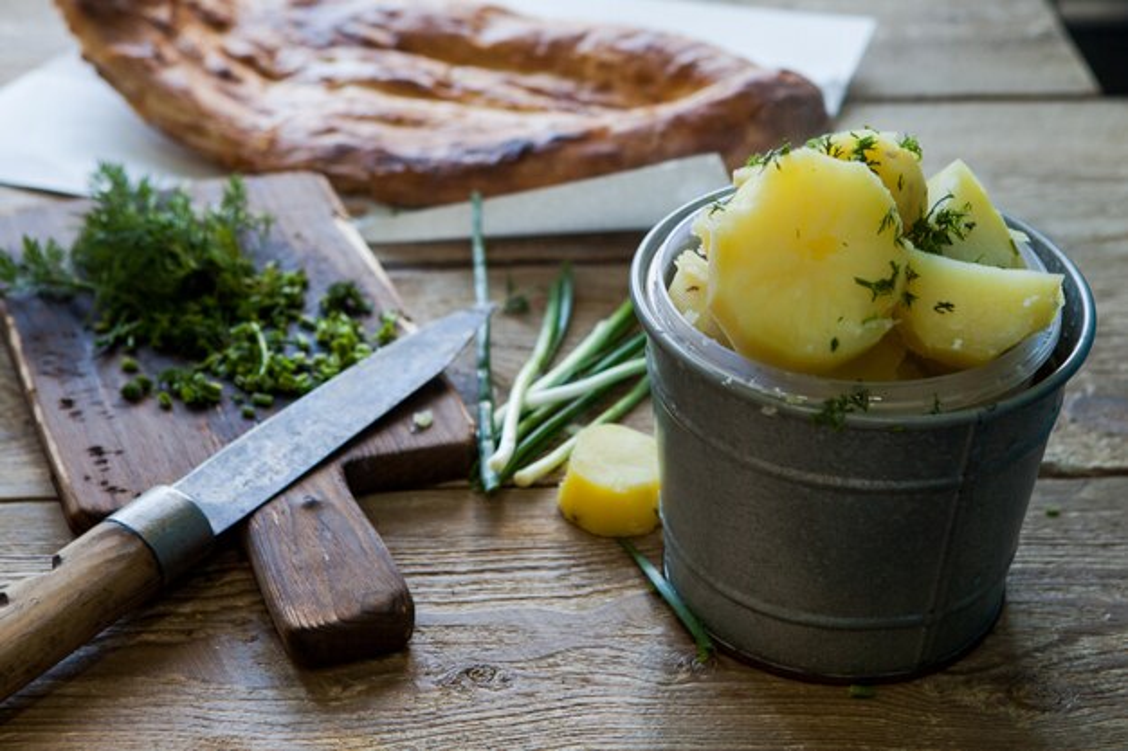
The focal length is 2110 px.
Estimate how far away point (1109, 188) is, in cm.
96.0
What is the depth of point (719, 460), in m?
0.62
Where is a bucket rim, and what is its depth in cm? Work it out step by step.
Pixel: (880, 420)
Opposite edges: (635, 308), (1085, 355)
Size in pixels = √((1085 - 635)² + (355 - 308)²) = 452 px
True size ≈ 13.2 cm
Depth = focal length × true size / size in pixels = 2110 × 13.2 / 452 = 61.6 cm
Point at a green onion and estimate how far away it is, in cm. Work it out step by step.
Pixel: (482, 353)
Opposite edges: (474, 191), (489, 490)
Size in pixels = √((489 - 474)² + (490 - 191)²) = 299 px
True size ≈ 10.9 cm
Depth = focal length × true size / size in pixels = 2110 × 10.9 / 299 = 76.9 cm
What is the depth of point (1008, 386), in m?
0.60
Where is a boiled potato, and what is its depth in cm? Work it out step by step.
Pixel: (804, 262)
Opposite edges: (786, 368), (824, 155)
Size in pixels = √((824 - 786)² + (368 - 155)²) = 216 px
True size ≈ 6.0 cm
Depth = focal length × true size / size in pixels = 2110 × 6.0 / 216 = 58.6 cm
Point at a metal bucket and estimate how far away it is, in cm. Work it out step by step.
Pixel: (844, 501)
Opposite edges: (664, 476), (1020, 523)
Size in pixels = √((1020 - 664)² + (523 - 476)²) = 359 px
True size ≈ 10.7 cm
Depth = focal length × true size / size in pixels = 2110 × 10.7 / 359 = 62.9 cm
